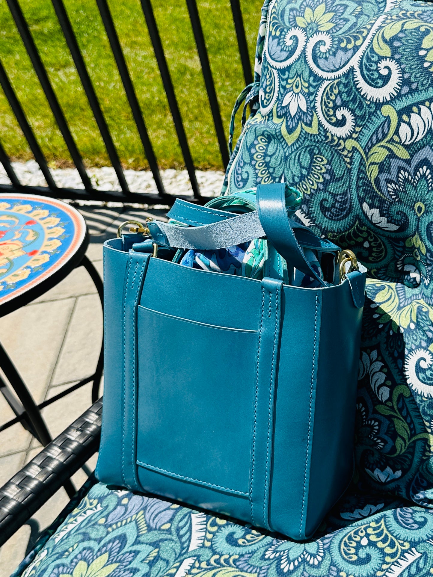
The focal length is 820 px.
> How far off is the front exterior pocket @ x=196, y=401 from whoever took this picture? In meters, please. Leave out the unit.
0.813
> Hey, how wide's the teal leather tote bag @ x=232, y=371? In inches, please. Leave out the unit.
9.8
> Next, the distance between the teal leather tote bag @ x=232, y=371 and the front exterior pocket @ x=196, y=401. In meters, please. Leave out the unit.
0.052
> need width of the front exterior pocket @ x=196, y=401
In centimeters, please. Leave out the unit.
11.5
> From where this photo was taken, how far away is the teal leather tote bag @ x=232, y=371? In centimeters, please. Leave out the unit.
79.2
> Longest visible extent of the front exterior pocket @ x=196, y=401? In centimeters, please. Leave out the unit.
17.1
